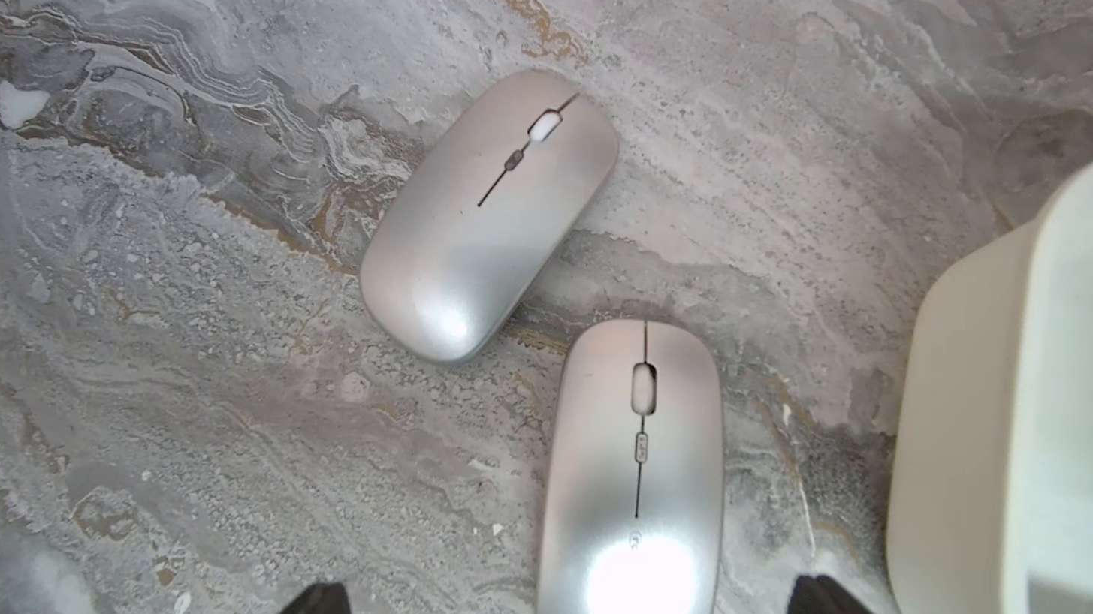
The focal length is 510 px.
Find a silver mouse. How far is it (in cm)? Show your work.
Location: (489, 204)
Edge pixels: (394, 337), (573, 86)
Apparent size = sqrt((573 - 394)^2 + (337 - 86)^2) = 308 px
True size ≈ 10.7 cm
Depth = focal length * true size / apparent size = 510 * 10.7 / 308 = 17.7 cm
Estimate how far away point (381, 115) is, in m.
0.203
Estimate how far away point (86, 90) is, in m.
0.204
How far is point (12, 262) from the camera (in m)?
0.190
